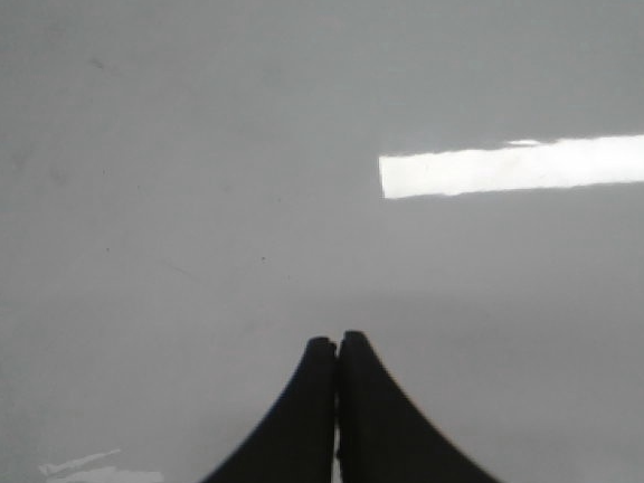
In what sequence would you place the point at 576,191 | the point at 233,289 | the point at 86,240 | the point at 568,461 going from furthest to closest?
the point at 86,240 > the point at 233,289 > the point at 576,191 > the point at 568,461

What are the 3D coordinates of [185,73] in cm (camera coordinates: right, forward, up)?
(-8.5, 34.2, 10.5)

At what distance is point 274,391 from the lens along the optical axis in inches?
10.99

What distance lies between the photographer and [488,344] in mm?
260

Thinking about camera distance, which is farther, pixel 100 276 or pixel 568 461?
pixel 100 276

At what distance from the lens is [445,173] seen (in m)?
0.289

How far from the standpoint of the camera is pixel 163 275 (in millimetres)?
309

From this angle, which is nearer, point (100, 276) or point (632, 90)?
point (632, 90)

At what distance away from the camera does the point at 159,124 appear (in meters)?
0.337

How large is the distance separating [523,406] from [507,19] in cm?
20.8

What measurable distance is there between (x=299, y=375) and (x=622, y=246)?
0.729ft

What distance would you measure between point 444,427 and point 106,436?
17.3 centimetres

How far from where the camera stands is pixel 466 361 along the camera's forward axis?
261 mm

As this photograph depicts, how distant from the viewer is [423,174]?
29.2 cm

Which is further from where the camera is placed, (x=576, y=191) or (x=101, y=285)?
(x=101, y=285)

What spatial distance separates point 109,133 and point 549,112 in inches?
10.17

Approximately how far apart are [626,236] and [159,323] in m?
0.242

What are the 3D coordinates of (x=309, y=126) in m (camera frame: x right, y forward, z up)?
(-0.007, 0.315, 0.066)

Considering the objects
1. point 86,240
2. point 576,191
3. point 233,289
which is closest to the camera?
point 576,191

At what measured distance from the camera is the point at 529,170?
0.279 m

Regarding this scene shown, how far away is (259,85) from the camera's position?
328 millimetres

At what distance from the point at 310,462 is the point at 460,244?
0.718 ft

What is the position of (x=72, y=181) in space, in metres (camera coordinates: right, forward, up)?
(-0.152, 0.340, 0.037)
